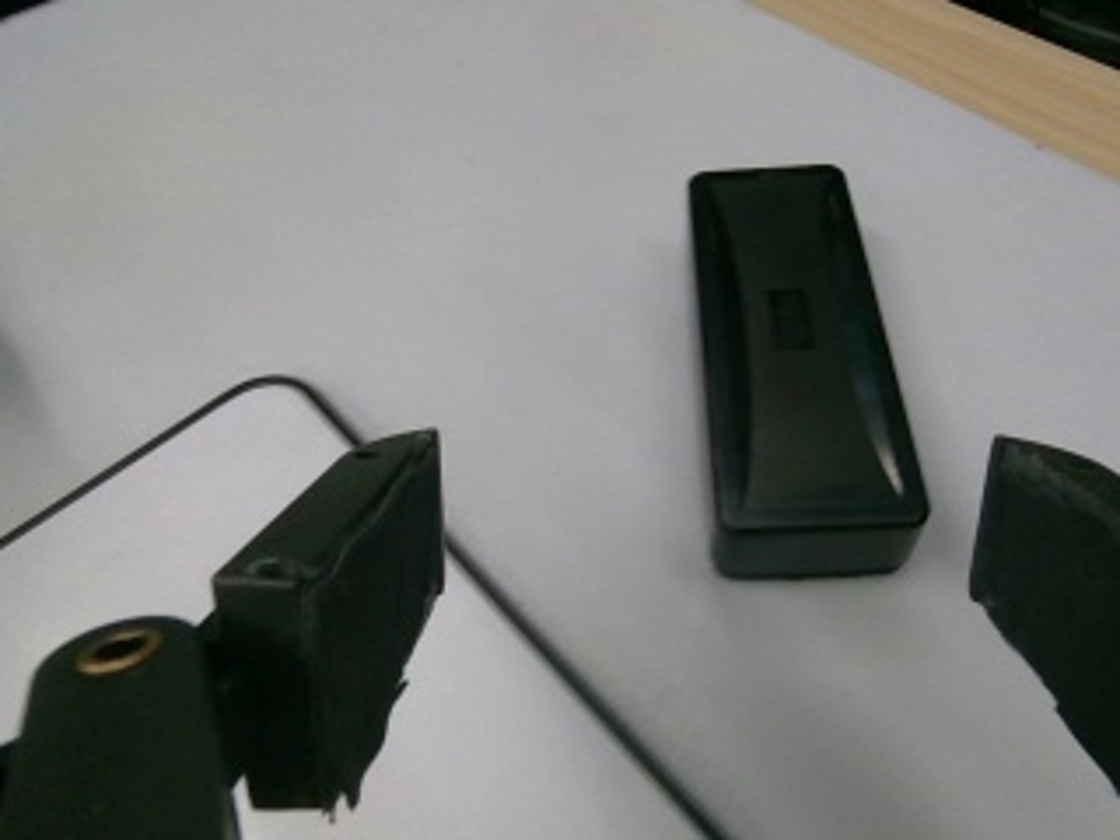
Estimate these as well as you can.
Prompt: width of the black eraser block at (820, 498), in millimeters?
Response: 46 mm

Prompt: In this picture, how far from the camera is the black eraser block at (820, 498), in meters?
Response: 0.173 m

